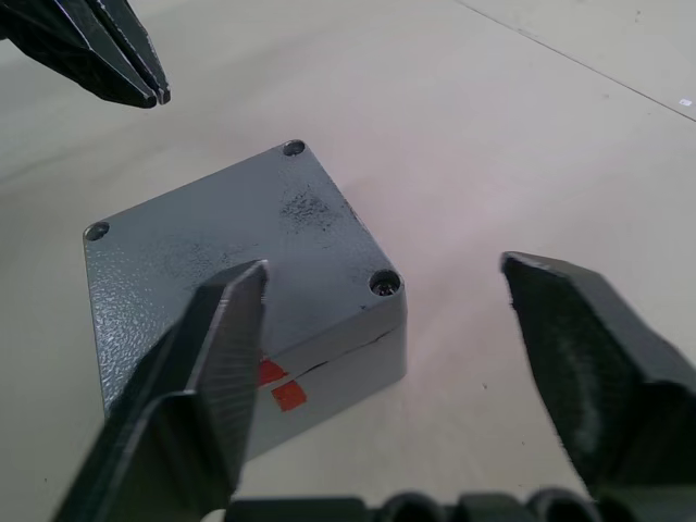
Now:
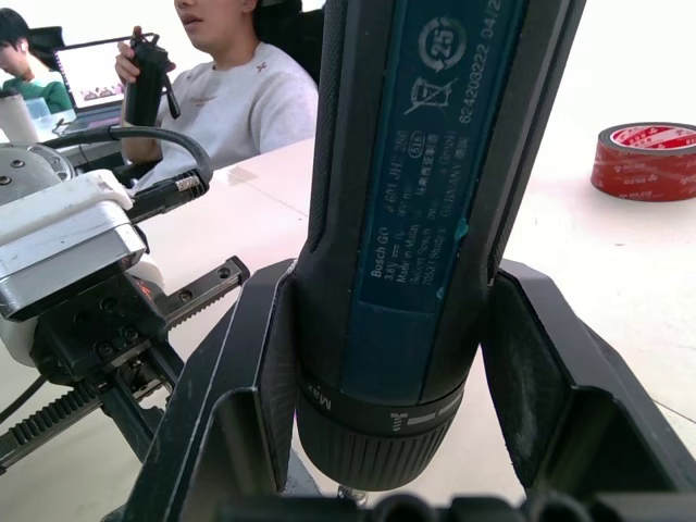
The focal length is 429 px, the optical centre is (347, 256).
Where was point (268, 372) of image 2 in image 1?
on the gripper
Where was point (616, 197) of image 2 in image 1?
out of view
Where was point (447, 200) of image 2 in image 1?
out of view
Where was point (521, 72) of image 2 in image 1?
out of view
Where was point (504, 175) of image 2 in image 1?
out of view
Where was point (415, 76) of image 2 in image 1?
out of view
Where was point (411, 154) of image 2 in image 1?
out of view
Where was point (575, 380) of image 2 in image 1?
on the gripper
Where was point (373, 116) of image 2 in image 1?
out of view
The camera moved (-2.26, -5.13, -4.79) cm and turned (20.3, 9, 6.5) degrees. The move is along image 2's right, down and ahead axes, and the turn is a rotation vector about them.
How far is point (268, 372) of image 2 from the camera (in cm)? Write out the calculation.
Match in image 1: it moves with the camera, so can't triangulate
Depth by eye ≈ 6.3 cm
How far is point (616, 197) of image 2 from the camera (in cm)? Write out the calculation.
Match in image 1: out of view, so can't triangulate
Depth by eye ≈ 38.2 cm
